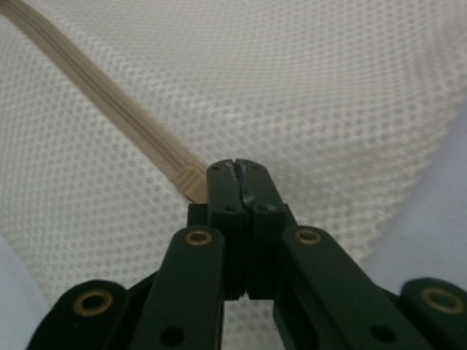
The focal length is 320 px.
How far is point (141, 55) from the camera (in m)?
0.164
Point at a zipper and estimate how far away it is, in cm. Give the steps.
Position in the image: (102, 89)
Edges: (93, 103), (113, 83)
Size in pixels = √((113 - 93)² + (103 - 83)²) = 28 px
Actual size ≈ 1.3 cm
Distance = focal length × actual size / size in pixels = 320 × 1.3 / 28 = 14.9 cm
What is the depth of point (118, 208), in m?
0.120
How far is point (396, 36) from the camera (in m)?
0.143
